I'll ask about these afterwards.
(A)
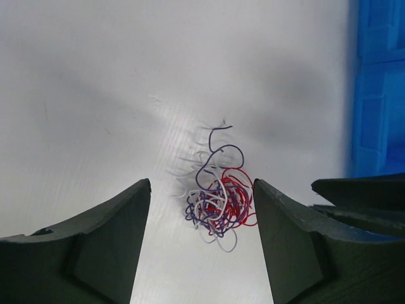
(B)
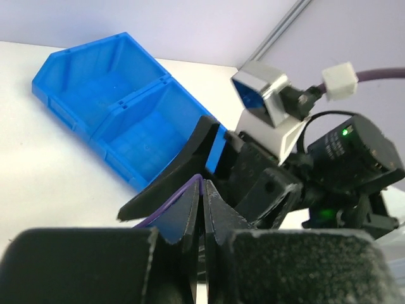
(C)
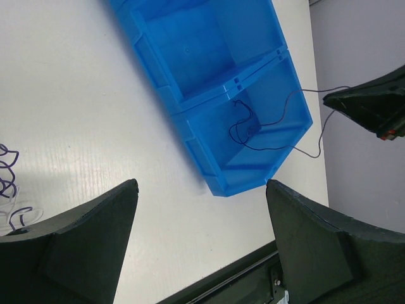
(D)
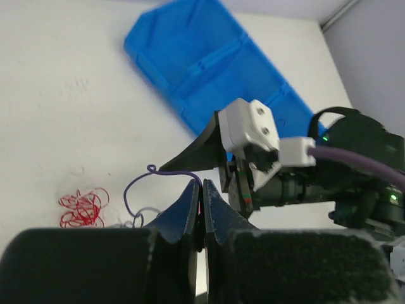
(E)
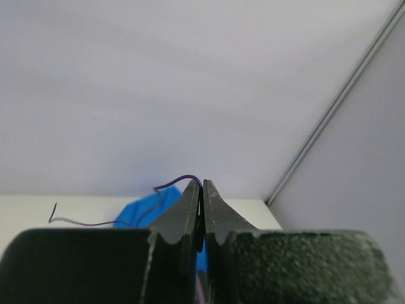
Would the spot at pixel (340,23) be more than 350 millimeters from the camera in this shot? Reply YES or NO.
YES.

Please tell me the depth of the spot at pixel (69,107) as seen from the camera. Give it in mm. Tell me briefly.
Estimated at 651 millimeters.

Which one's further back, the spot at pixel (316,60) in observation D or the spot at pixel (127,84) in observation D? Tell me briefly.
The spot at pixel (316,60) in observation D, I'd say.

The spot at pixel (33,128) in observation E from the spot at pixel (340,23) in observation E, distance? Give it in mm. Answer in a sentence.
It comes to 959 millimeters.

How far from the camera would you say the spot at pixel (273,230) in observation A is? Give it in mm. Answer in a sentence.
I'd estimate 108 millimeters.

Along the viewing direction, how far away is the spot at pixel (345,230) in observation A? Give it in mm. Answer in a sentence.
It's roughly 74 millimeters from the lens.

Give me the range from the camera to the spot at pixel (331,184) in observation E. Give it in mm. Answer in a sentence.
I'd say 983 millimeters.

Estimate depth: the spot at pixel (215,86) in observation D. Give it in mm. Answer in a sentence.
The depth is 642 millimeters.

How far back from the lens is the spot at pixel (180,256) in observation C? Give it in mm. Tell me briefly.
About 397 millimeters.

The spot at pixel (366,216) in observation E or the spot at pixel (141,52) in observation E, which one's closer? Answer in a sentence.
The spot at pixel (141,52) in observation E sits closer.

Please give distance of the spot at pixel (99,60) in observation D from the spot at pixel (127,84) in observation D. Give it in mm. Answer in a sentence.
It comes to 78 millimeters.

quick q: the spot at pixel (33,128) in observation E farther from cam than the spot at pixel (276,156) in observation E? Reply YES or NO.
NO.

